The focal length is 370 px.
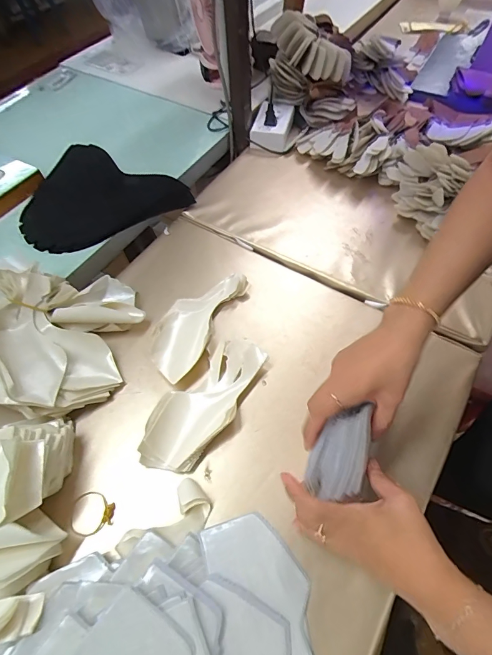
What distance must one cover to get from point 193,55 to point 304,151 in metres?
0.433

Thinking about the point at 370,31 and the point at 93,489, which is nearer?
the point at 93,489

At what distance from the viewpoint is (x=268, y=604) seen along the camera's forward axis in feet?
1.171

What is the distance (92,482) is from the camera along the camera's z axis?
43.1cm

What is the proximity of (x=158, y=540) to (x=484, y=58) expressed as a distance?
43.24 inches

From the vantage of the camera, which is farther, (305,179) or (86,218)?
(305,179)

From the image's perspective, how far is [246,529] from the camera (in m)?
0.396

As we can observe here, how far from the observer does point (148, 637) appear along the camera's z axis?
1.002 ft

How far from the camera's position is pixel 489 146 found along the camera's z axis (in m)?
0.658

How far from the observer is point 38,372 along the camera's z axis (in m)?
0.440

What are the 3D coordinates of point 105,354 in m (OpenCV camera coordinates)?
(-0.188, 0.036, 0.492)

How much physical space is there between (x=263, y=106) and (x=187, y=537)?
77.4 cm

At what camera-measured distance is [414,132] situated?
26.89 inches

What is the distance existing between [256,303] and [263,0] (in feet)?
3.291

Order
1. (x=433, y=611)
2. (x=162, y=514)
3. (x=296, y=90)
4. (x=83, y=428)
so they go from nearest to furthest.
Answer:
(x=433, y=611) → (x=162, y=514) → (x=83, y=428) → (x=296, y=90)

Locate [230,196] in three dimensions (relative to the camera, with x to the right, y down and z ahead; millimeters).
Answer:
(-29, -235, 662)

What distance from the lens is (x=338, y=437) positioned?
0.355 metres

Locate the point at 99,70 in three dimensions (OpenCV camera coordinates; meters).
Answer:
(-0.344, -0.604, 0.867)

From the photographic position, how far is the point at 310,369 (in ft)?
1.663

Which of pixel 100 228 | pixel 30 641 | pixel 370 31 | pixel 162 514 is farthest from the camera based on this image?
pixel 370 31

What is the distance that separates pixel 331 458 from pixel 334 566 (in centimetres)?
12.7

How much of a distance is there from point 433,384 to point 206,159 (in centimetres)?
56.4

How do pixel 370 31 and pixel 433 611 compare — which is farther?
pixel 370 31
